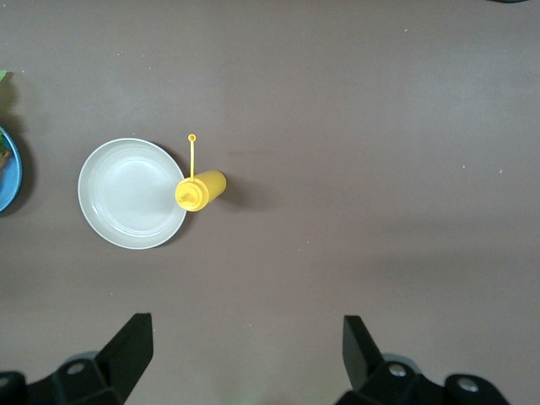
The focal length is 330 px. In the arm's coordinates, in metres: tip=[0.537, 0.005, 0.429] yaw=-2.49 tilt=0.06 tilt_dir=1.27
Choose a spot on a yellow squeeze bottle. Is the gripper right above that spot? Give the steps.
Yellow squeeze bottle: at (197, 190)
Spot straight below the gripper: (275, 200)
Error right in the image ≈ -0.099 m
Error up in the image ≈ 0.037 m
Image right, in the arm's axes = (cos(yaw), sin(yaw)) = (cos(-2.49), sin(-2.49)) = (-0.795, -0.606)
Image up, in the arm's axes = (-sin(yaw), cos(yaw)) = (0.606, -0.795)
Move = error right × image right + error up × image up = -0.099 × (-0.795, -0.606) + 0.037 × (0.606, -0.795) = (0.101, 0.031) m
Goal = tip + move = (0.537, 0.005) + (0.101, 0.031) = (0.638, 0.036) m
Length of the move = √(0.101² + 0.031²) = 0.106 m
Lined up (within 0.02 m)? 0.106 ≥ 0.02, so no
